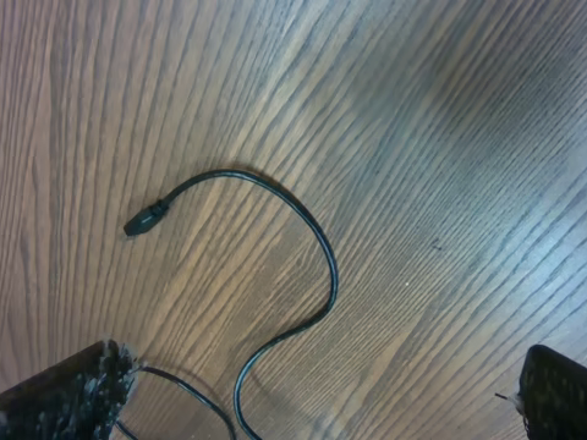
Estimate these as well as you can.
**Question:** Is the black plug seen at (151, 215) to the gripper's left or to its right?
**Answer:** left

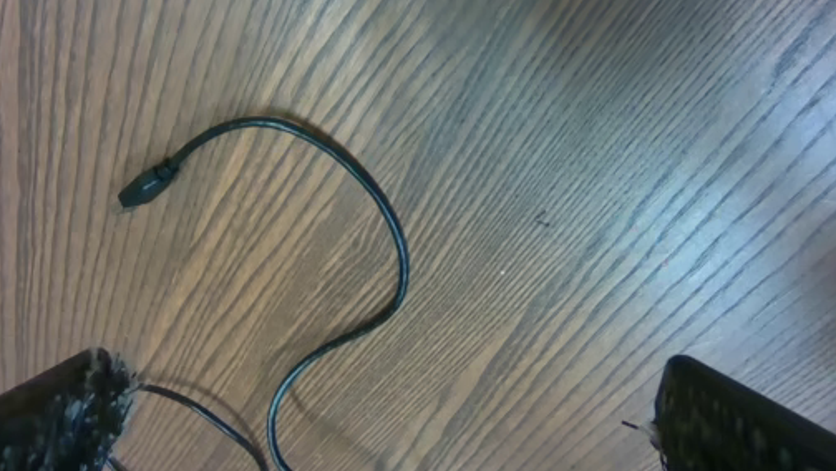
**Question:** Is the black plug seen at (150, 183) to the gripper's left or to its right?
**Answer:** left

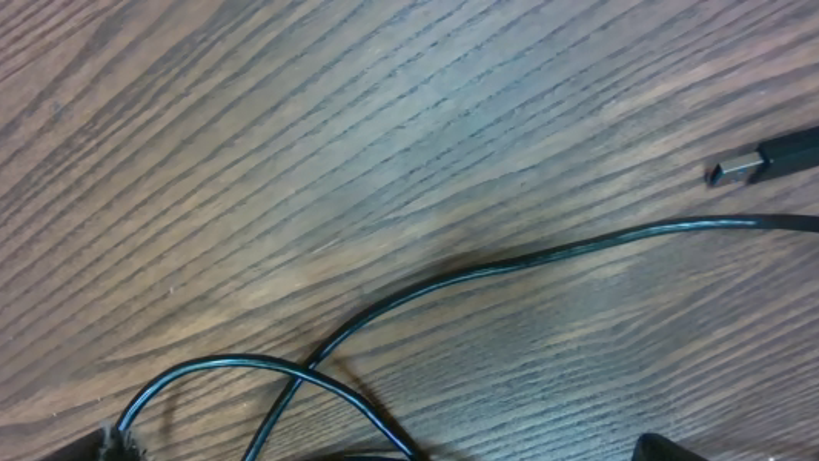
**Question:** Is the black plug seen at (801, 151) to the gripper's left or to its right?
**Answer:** right

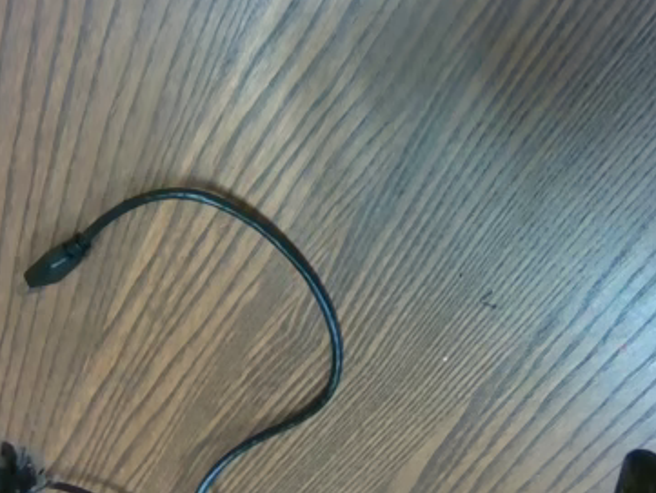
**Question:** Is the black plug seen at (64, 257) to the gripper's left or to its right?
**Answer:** left

